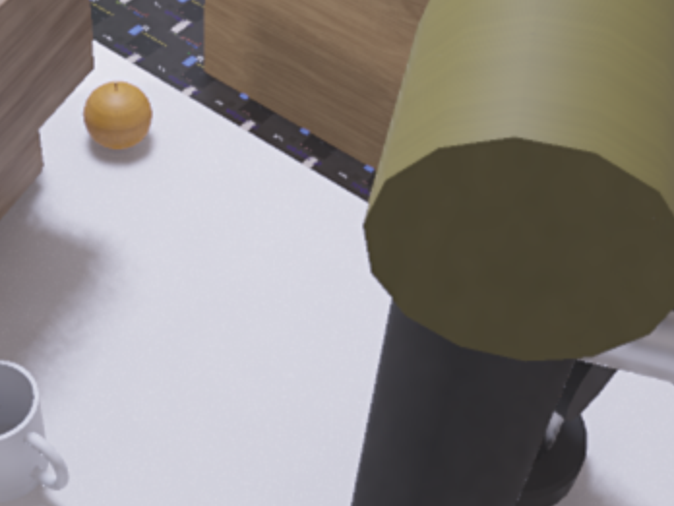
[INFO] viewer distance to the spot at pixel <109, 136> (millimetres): 1121
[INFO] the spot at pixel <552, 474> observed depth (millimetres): 917
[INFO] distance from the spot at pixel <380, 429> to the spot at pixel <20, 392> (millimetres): 473
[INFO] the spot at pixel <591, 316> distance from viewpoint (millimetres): 374
